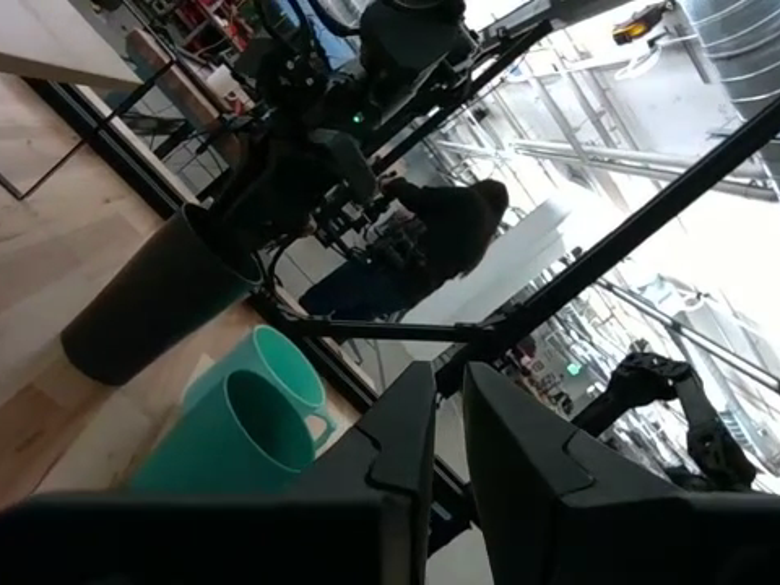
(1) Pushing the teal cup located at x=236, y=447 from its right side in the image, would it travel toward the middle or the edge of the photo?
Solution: the edge
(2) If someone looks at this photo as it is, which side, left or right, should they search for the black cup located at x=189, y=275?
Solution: left
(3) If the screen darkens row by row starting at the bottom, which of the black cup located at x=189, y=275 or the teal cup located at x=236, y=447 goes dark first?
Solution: the teal cup
